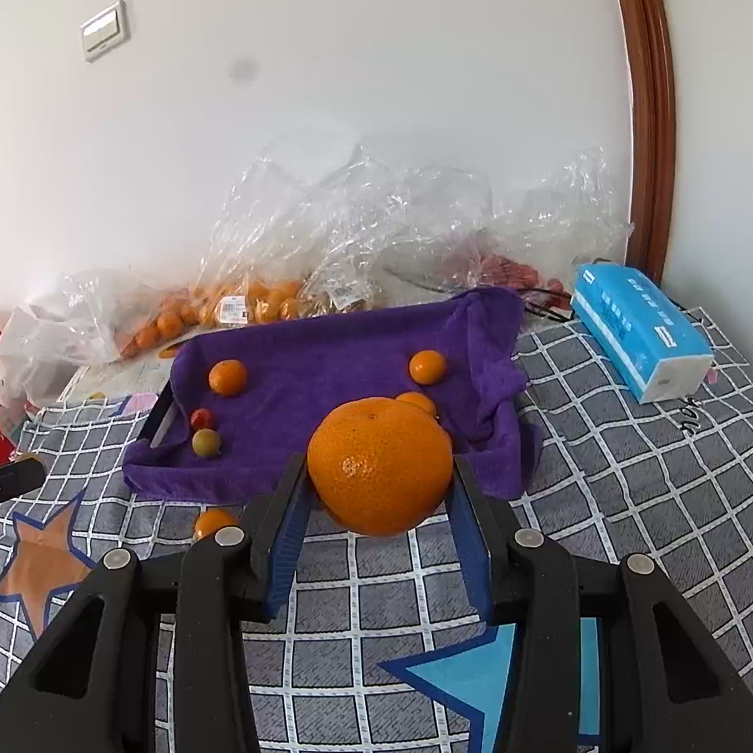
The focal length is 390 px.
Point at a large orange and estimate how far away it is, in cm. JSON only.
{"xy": [377, 455], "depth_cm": 10.2}
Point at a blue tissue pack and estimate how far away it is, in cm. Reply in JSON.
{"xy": [651, 343], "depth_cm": 26.5}
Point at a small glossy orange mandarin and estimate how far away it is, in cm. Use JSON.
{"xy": [210, 517], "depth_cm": 24.4}
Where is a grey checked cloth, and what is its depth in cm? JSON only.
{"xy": [353, 607], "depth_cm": 20.8}
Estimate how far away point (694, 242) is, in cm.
40.7
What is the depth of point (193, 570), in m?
0.063
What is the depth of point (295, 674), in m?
0.170
